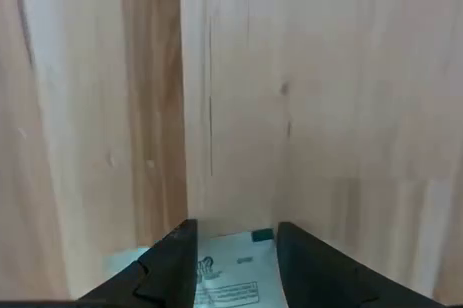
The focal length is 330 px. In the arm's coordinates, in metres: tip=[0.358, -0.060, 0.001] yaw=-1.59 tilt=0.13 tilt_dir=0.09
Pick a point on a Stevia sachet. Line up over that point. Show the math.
Stevia sachet: at (230, 293)
Going straight down, the gripper lands at: (240, 230)
Error right in the picture ≈ -0.005 m
Error up in the picture ≈ -0.025 m
Picture right, in the arm's axes = (cos(yaw), sin(yaw)) = (cos(-1.59), sin(-1.59)) = (-0.019, -1.000)
Picture up, in the arm's axes = (-sin(yaw), cos(yaw)) = (1.000, -0.019)
Move = error right × picture right + error up × picture up = -0.005 × (-0.019, -1.000) + (-0.025) × (1.000, -0.019) = (-0.025, 0.005) m
New position = tip + move = (0.358, -0.060) + (-0.025, 0.005) = (0.333, -0.055) m
Length of the move = √((-0.025)² + 0.005²) = 0.025 m
Lined up before the move (within 0.02 m)? 0.025 ≥ 0.02, so no
